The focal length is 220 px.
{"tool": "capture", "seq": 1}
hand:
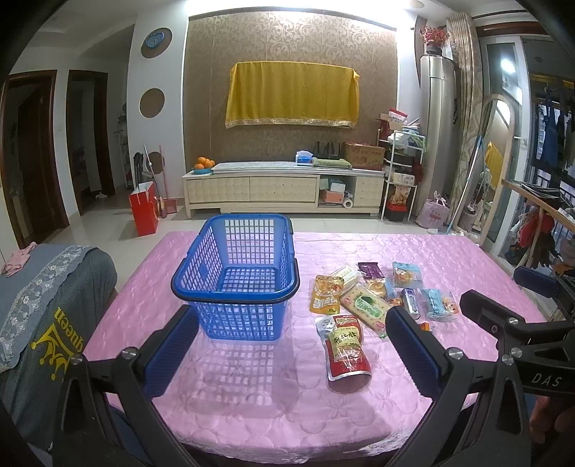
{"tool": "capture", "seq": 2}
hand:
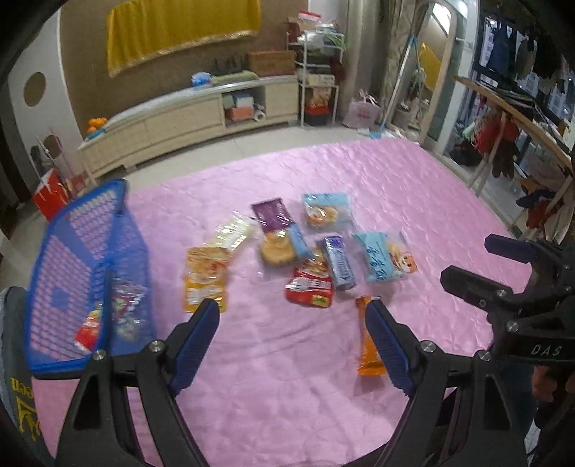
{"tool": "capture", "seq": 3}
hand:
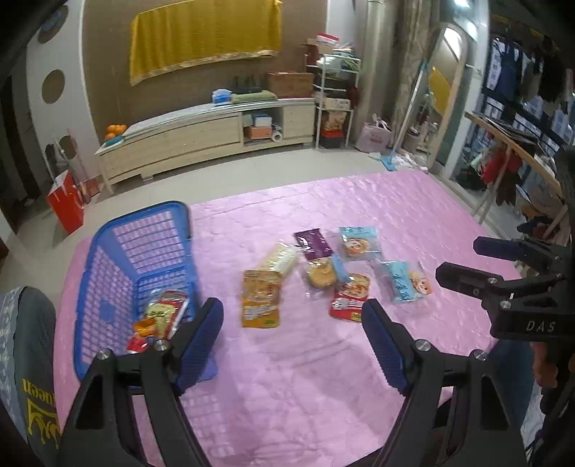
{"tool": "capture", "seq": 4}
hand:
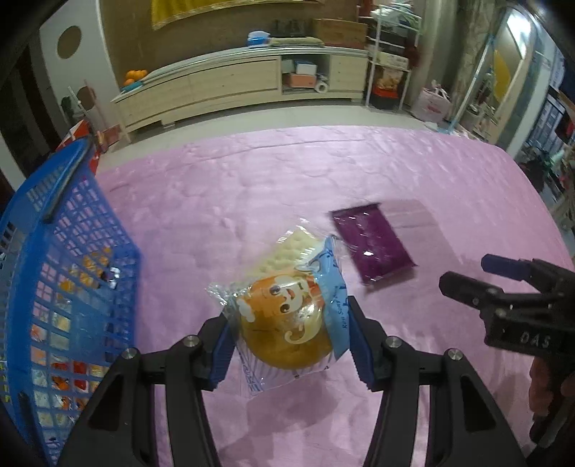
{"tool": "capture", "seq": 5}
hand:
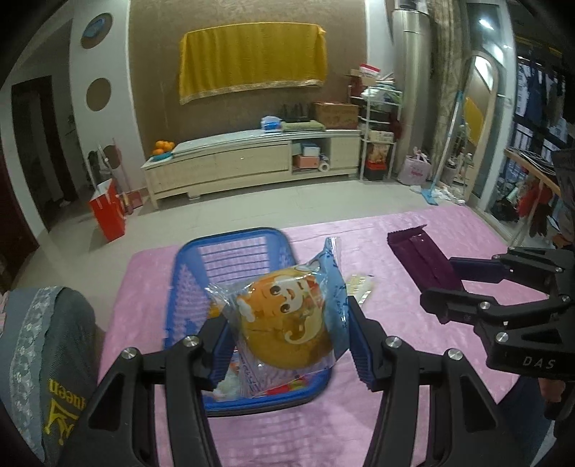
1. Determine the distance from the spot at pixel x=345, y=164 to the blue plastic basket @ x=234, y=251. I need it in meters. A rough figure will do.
1.6 metres
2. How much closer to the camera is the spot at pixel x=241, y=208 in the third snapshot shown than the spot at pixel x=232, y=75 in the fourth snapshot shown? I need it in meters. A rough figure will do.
0.5 metres
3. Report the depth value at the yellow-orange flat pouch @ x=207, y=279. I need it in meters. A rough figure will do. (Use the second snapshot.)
0.3 metres
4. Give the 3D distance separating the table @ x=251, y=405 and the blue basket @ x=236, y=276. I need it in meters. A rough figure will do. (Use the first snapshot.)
0.3 metres
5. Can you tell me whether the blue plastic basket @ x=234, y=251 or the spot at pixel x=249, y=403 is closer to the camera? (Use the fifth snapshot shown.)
The spot at pixel x=249, y=403
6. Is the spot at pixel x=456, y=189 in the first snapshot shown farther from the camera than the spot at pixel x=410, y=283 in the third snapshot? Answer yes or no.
Yes
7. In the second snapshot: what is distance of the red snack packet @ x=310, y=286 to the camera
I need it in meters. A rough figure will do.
0.3 metres
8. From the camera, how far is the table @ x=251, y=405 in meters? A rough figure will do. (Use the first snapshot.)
0.2 metres
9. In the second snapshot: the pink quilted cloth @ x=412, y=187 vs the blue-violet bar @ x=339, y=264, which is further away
The pink quilted cloth
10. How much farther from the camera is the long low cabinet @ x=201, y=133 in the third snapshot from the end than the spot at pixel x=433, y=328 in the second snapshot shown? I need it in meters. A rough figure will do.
1.1 metres
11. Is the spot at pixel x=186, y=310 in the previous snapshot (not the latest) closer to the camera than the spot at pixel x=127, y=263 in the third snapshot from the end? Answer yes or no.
Yes
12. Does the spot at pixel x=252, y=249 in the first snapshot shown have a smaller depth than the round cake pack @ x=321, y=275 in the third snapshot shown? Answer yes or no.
No
